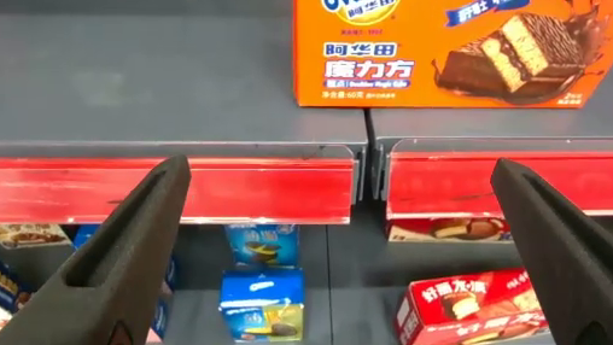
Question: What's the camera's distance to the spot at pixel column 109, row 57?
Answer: 27.6 cm.

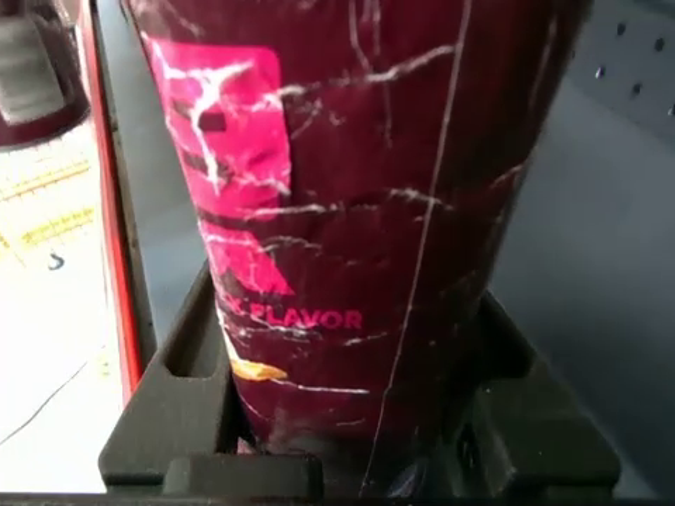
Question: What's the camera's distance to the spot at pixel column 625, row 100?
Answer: 29.2 cm.

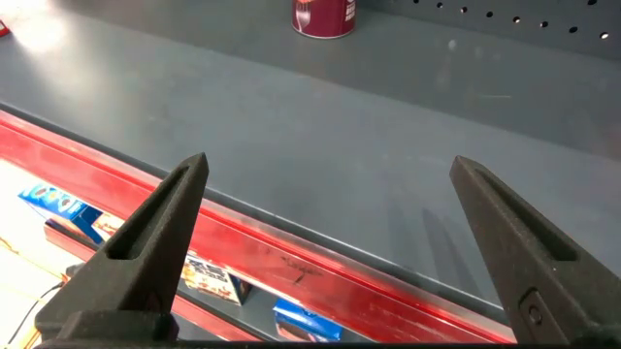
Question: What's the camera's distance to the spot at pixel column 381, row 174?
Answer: 23.0 cm.

